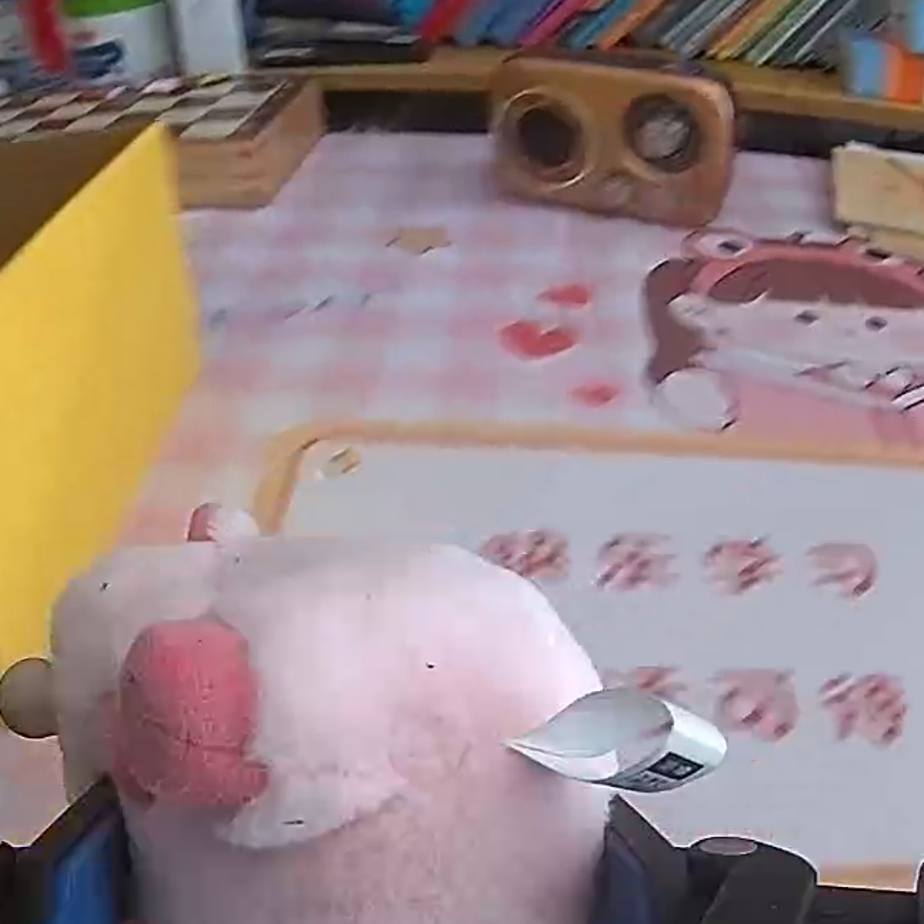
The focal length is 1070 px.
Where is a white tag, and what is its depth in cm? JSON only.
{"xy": [611, 739], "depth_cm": 10.6}
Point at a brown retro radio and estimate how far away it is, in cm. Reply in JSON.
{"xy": [636, 139], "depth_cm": 53.9}
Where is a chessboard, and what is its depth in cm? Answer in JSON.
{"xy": [246, 132], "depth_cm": 60.3}
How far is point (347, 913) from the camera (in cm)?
10.6
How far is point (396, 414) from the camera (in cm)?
43.7
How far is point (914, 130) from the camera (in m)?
0.642
